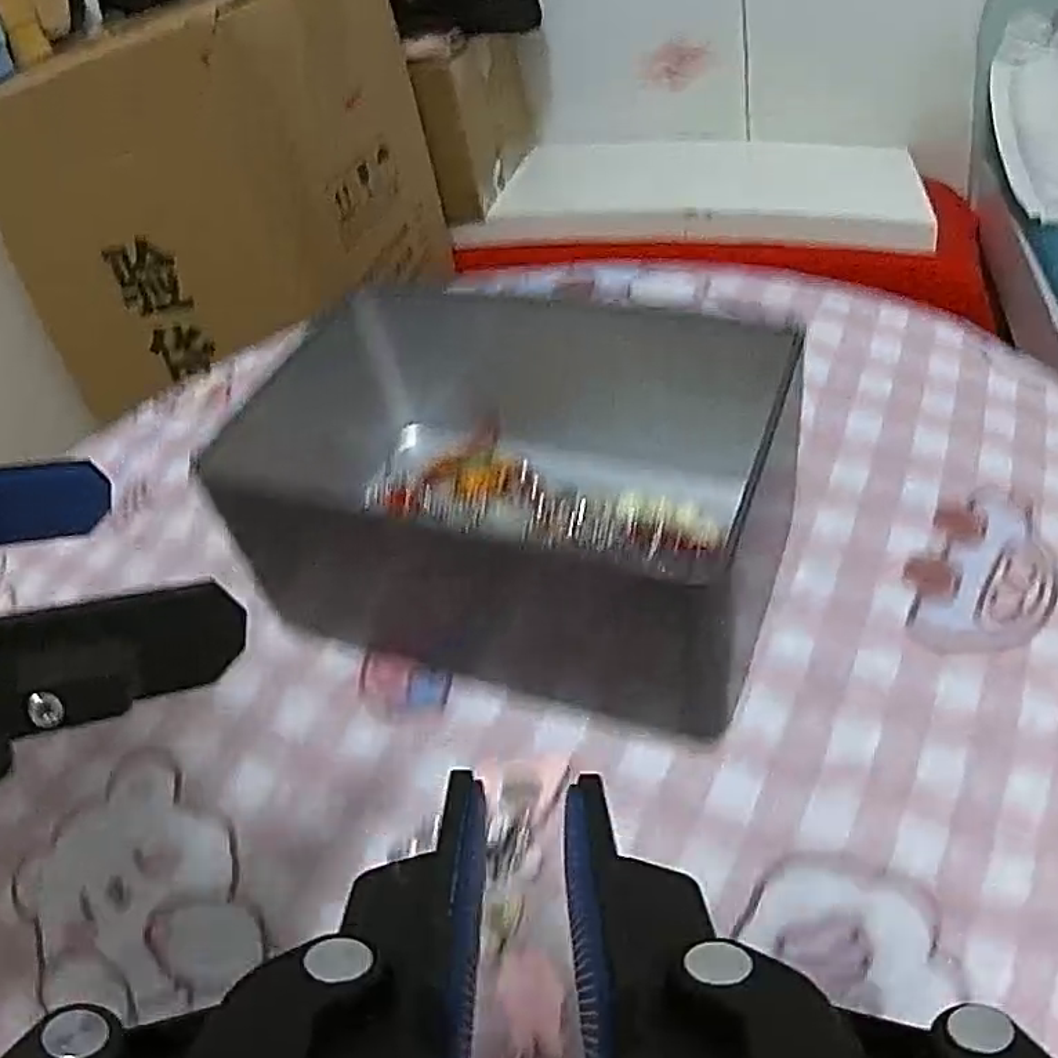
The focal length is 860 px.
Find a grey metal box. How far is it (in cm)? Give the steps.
Location: (684, 408)
Edge pixels: (448, 671), (543, 300)
Apparent size = √((543 − 448)² + (671 − 300)²) = 383 px
Real size ≈ 11.1 cm
Distance from the camera = focal length × real size ÷ apparent size = 860 × 11.1 ÷ 383 = 24.9 cm
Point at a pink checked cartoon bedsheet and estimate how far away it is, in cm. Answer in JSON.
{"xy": [1053, 757], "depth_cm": 18.6}
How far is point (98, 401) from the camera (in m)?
1.04
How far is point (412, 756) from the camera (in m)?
0.22
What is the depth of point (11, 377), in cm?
93.4
